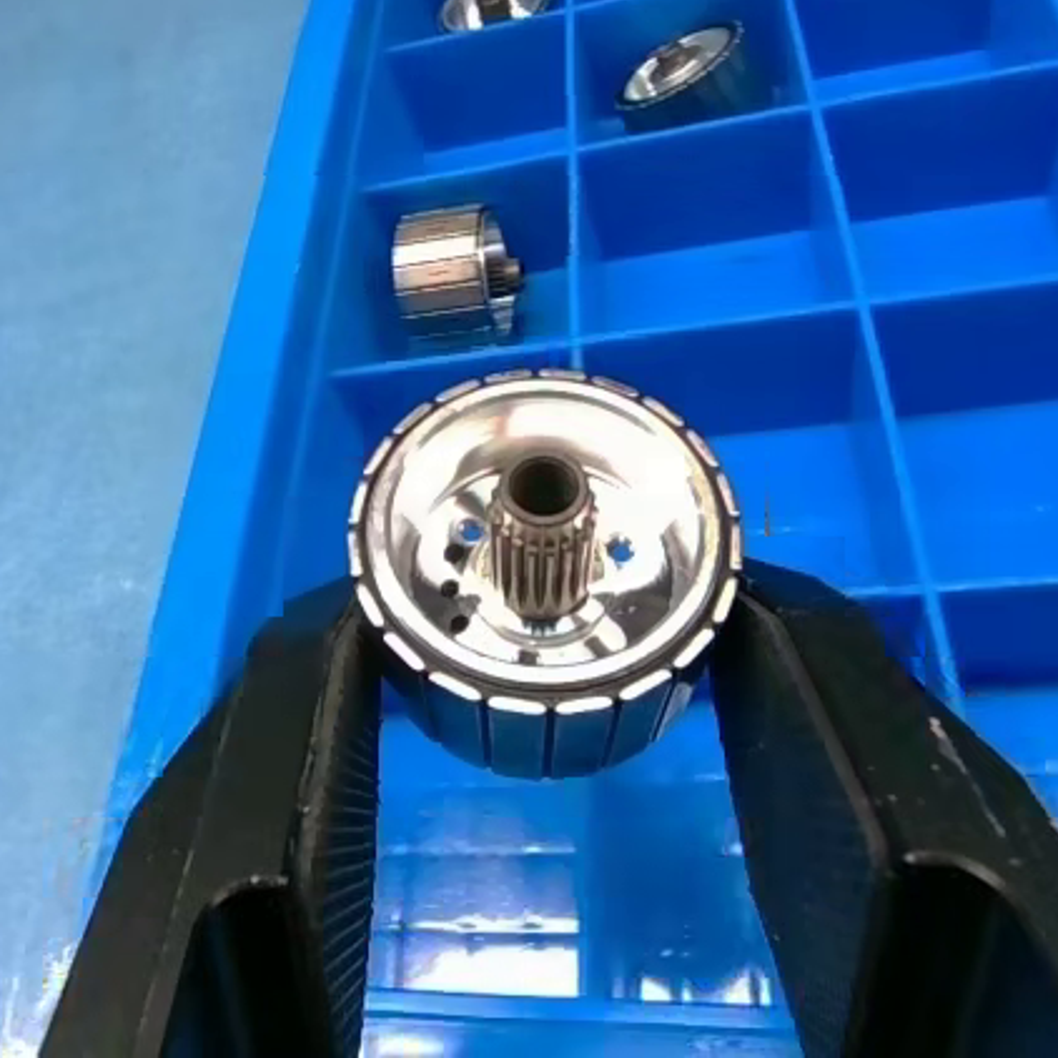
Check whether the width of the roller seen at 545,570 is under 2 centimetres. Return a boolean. False
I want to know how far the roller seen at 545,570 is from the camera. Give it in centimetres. Around 9.0 centimetres.
